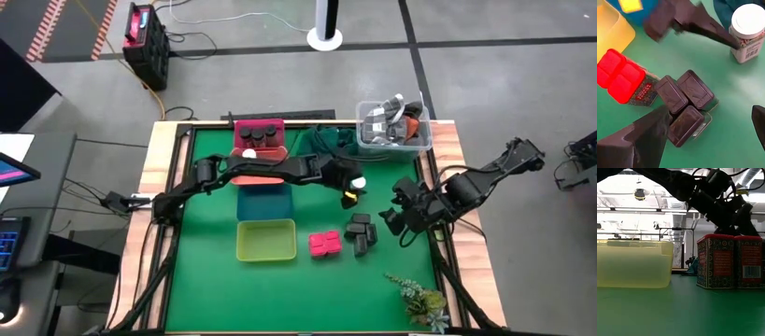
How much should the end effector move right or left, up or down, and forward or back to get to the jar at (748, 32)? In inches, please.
2.2 in to the right, 2.0 in up and 4.3 in forward

